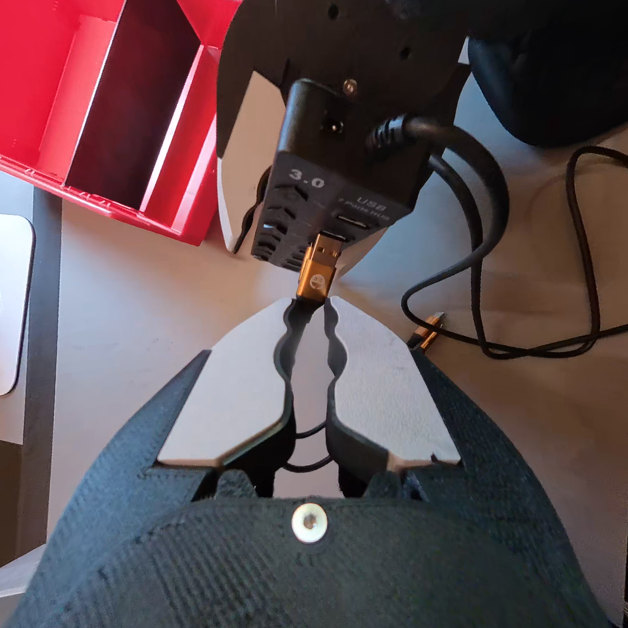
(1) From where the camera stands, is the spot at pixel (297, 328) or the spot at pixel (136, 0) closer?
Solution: the spot at pixel (297, 328)
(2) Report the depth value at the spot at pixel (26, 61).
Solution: 32.7 cm
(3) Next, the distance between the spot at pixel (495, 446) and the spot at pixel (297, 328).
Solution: 8.4 cm
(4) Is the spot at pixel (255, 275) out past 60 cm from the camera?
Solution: no
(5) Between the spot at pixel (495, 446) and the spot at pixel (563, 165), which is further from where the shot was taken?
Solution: the spot at pixel (563, 165)
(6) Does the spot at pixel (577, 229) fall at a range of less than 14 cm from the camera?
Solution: no
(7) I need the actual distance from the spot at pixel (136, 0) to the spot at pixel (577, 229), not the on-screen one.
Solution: 39.1 cm
